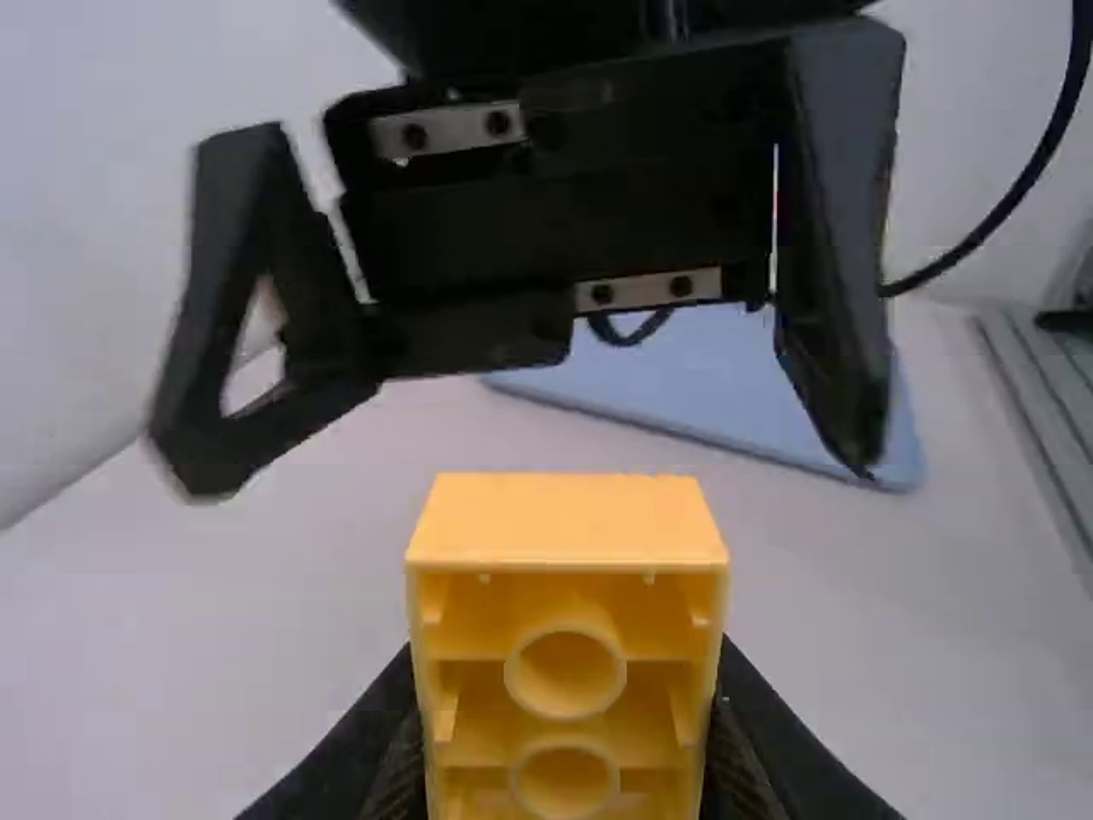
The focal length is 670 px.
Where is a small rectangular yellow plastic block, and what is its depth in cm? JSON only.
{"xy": [567, 597], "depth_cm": 7.2}
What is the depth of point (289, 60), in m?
0.584
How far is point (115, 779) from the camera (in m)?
0.297
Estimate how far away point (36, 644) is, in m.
0.349
